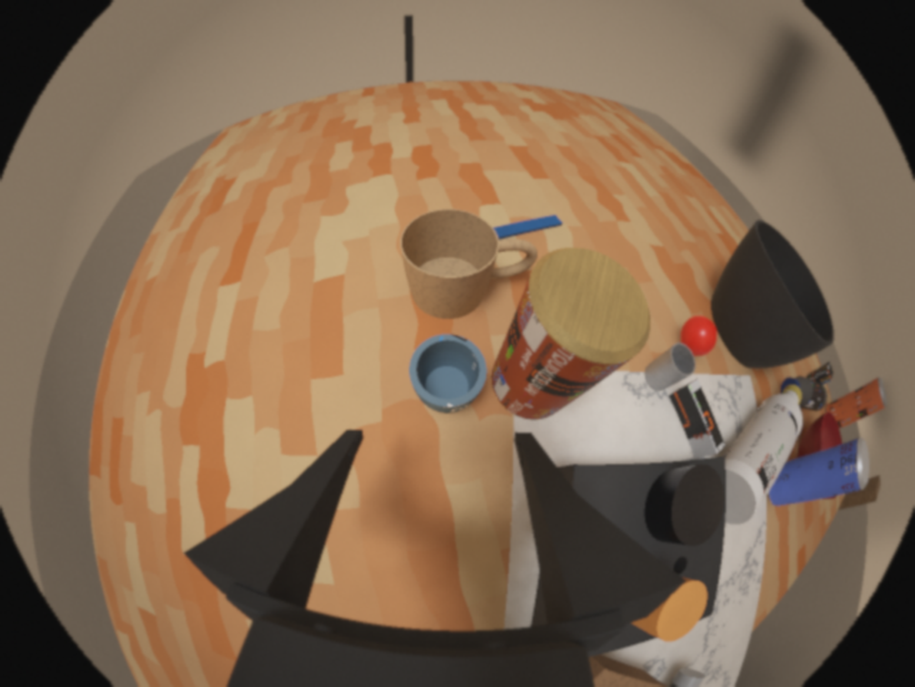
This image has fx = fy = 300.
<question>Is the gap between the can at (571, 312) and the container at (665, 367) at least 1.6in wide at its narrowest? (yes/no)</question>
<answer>yes</answer>
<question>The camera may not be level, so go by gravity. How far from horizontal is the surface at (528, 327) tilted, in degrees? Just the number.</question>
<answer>90</answer>
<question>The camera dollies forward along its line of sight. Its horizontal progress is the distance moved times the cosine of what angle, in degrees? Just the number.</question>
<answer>64</answer>
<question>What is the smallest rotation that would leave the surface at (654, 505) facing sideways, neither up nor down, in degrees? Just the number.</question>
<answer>0</answer>
